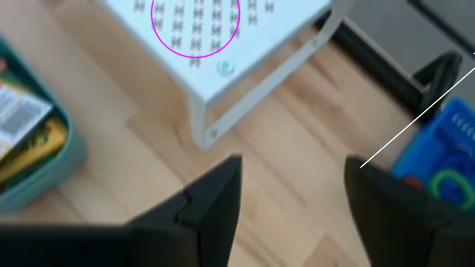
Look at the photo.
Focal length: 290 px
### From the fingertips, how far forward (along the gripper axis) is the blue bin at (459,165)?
19.6 centimeters.

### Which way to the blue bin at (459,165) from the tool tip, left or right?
Right.

